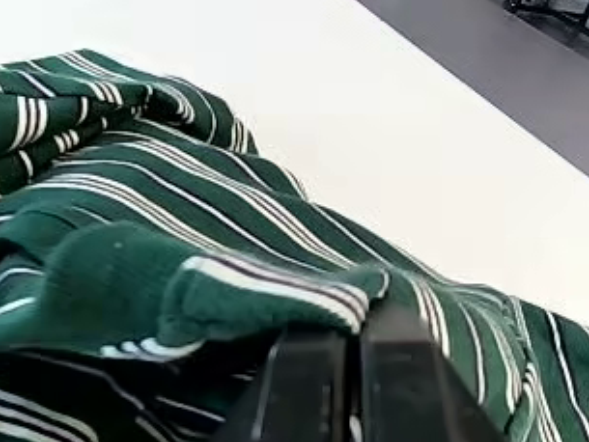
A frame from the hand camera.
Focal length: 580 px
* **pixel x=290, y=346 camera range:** 8 centimeters.
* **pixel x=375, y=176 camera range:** 33 centimeters.
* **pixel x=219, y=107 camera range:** 29 centimeters.
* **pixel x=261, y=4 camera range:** 49 centimeters.
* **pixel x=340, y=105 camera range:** 39 centimeters.
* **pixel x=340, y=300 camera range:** 9 centimeters.
